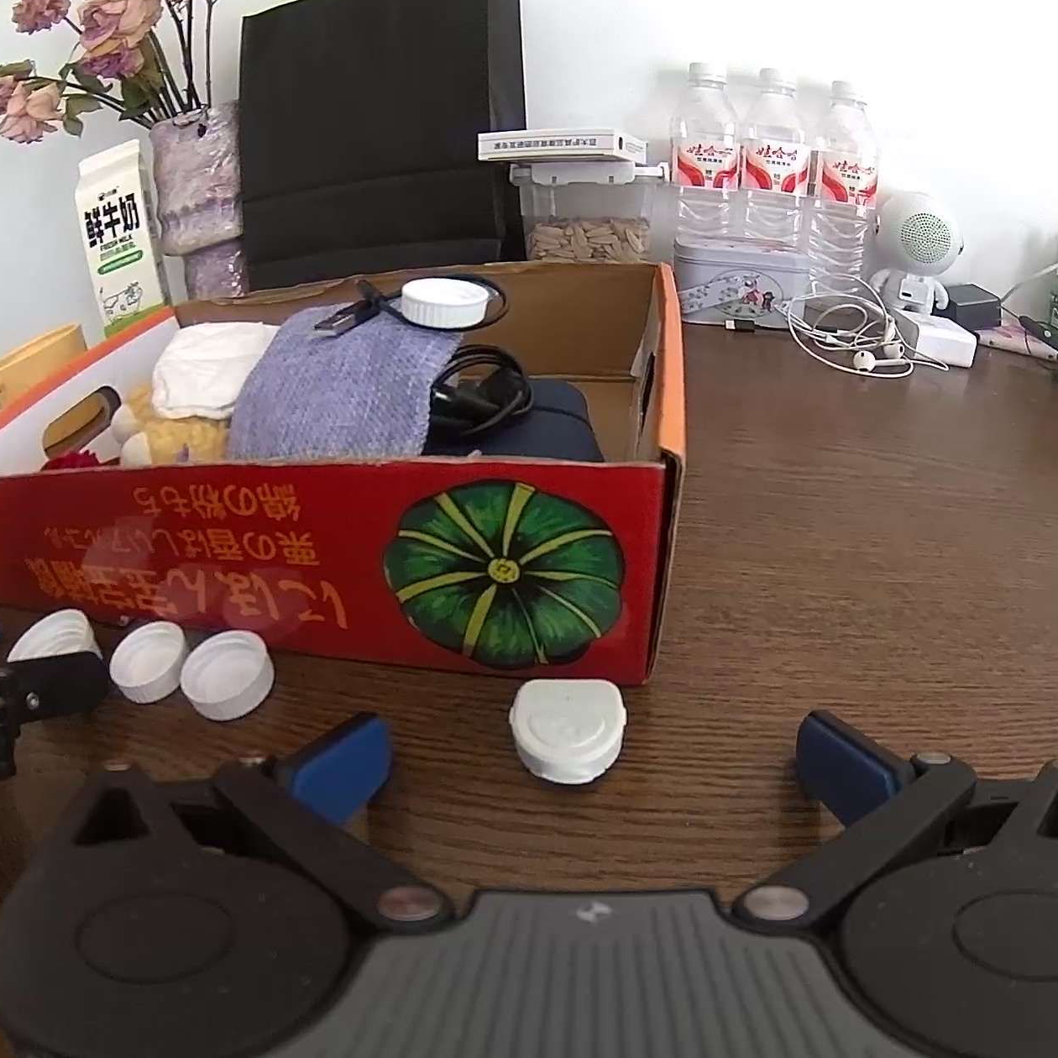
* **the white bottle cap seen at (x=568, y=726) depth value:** 15 cm
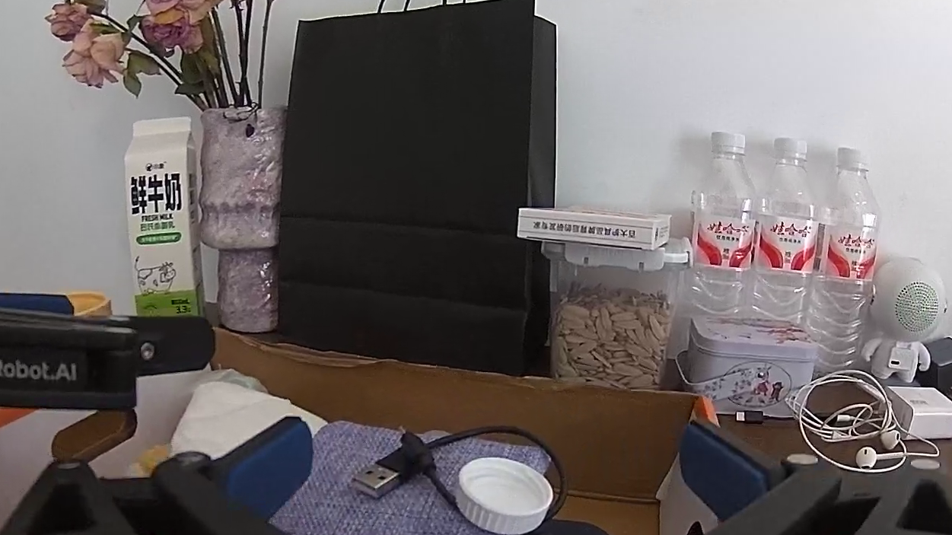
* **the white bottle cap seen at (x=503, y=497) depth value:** 16 cm
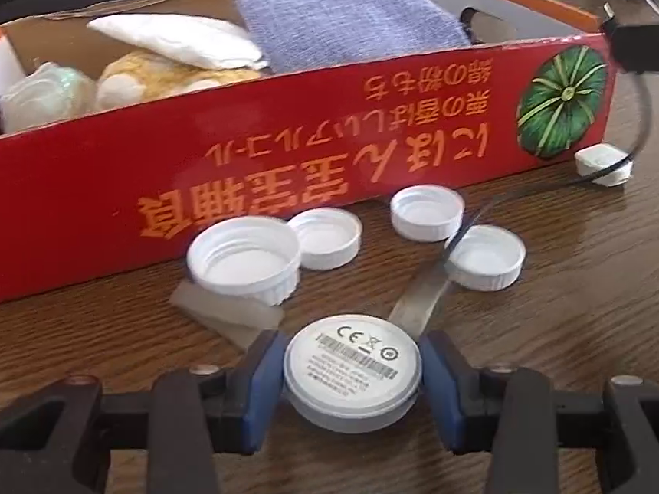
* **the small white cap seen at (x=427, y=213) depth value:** 24 cm
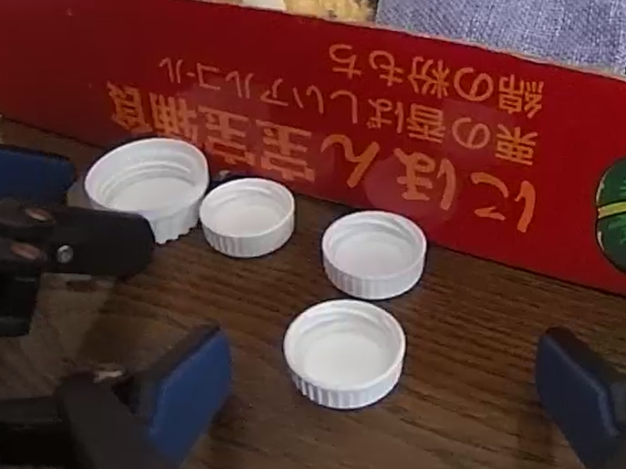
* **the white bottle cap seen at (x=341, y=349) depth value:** 17 cm
